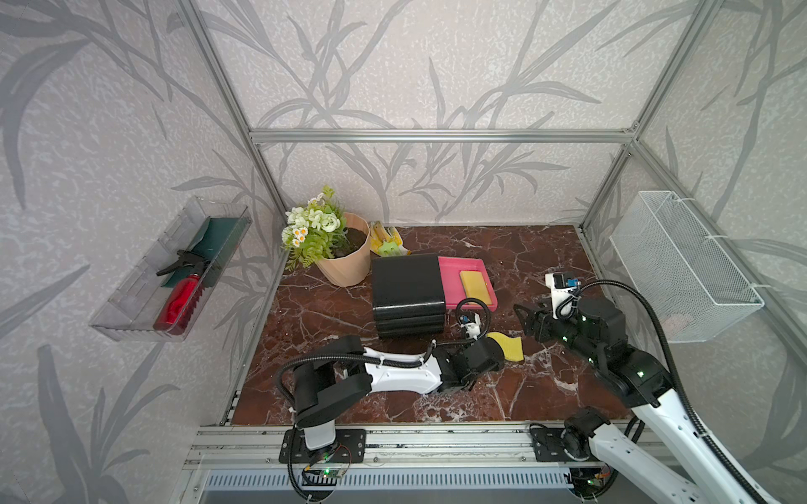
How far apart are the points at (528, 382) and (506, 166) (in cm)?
69.5
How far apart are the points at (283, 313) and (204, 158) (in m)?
0.491
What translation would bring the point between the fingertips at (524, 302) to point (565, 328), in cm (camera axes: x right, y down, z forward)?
4.1, 3.0, -12.1
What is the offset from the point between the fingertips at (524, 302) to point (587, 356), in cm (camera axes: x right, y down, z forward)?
5.9, 6.9, -16.6
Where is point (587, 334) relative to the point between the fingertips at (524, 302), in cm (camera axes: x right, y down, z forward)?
4.8, 2.4, -18.7
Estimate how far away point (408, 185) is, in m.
1.137
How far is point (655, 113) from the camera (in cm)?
89.2
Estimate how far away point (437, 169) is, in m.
1.084
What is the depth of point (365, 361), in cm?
47.7
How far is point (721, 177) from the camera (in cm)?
71.3
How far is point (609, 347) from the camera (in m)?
0.504
